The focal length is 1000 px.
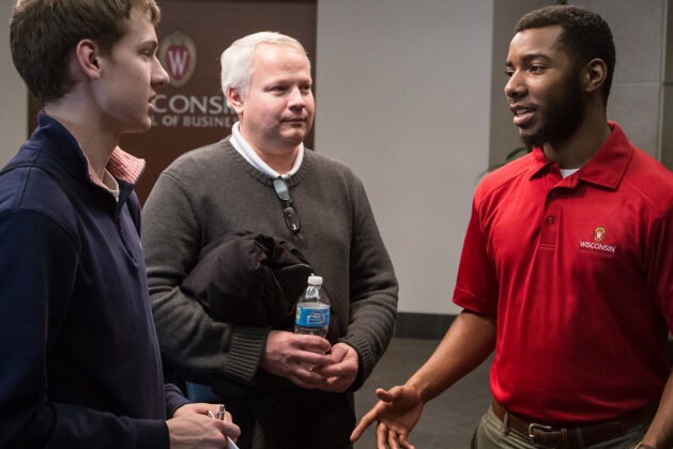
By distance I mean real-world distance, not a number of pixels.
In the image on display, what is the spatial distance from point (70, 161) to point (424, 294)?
611cm

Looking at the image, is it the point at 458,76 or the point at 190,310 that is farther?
the point at 458,76

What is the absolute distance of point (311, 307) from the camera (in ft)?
7.64

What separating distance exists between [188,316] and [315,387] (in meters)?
0.34

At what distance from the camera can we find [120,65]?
1686mm

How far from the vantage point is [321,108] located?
759 centimetres

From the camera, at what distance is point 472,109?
740 centimetres

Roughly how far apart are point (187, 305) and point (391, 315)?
22.5 inches

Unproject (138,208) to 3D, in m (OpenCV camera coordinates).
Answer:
(-0.39, -0.03, 2.01)

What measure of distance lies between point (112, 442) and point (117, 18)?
0.69 m

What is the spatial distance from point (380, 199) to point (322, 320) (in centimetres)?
533

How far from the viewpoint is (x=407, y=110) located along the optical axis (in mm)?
7537

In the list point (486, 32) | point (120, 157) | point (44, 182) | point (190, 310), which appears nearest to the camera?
point (44, 182)

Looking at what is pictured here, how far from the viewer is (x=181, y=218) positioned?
8.05 ft

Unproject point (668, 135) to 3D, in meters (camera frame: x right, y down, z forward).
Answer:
(2.18, -0.59, 6.46)

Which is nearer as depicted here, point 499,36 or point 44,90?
point 44,90

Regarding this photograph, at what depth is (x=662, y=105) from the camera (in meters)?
6.39

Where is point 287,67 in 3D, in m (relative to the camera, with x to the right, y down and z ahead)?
(-0.13, -0.41, 2.57)

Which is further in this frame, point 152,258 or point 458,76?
point 458,76

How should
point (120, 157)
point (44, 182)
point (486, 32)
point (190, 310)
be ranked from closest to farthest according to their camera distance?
1. point (44, 182)
2. point (120, 157)
3. point (190, 310)
4. point (486, 32)

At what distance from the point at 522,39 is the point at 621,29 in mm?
4689

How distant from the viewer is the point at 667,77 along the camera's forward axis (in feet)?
21.0

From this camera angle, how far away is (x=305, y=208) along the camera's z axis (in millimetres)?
2542
